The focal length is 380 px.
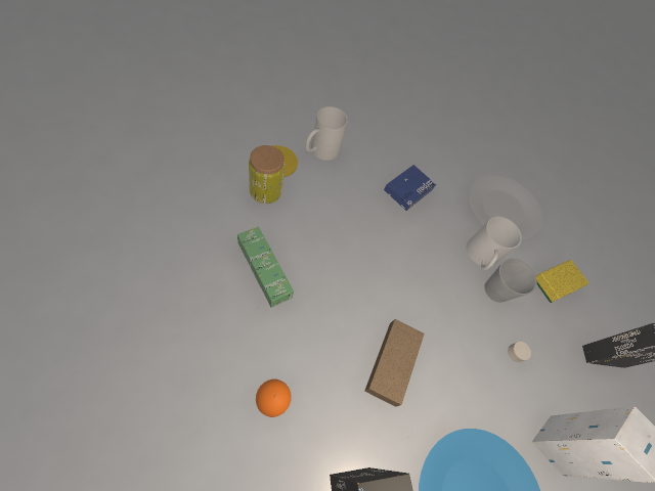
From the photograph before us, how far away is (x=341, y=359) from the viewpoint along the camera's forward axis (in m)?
0.78

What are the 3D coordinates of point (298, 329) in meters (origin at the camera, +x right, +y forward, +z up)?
(-0.061, 0.790, -0.175)

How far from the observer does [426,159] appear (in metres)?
1.08

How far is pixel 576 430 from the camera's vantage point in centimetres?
68.1

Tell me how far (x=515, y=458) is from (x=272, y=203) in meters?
0.74

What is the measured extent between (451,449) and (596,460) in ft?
0.77

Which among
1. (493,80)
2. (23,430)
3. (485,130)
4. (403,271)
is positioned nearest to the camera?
(23,430)

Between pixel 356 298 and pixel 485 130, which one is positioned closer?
pixel 356 298

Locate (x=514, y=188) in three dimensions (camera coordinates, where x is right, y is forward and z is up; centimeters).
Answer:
(52.7, 107.3, 16.0)

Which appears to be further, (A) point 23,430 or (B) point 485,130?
(B) point 485,130

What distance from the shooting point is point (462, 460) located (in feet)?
2.36

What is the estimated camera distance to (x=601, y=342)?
835 millimetres

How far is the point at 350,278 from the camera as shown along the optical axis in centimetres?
86.6

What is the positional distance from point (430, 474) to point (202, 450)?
1.345 ft

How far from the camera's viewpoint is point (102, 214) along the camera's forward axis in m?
0.84

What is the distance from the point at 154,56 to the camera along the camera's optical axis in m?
1.09

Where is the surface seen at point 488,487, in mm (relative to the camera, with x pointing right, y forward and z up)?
(299, 707, -450)

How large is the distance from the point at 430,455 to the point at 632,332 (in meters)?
0.48

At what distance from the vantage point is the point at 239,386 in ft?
2.36

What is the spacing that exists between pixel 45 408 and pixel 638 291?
1.34 m

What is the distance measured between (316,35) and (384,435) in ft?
3.95

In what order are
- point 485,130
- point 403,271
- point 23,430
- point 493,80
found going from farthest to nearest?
1. point 493,80
2. point 485,130
3. point 403,271
4. point 23,430
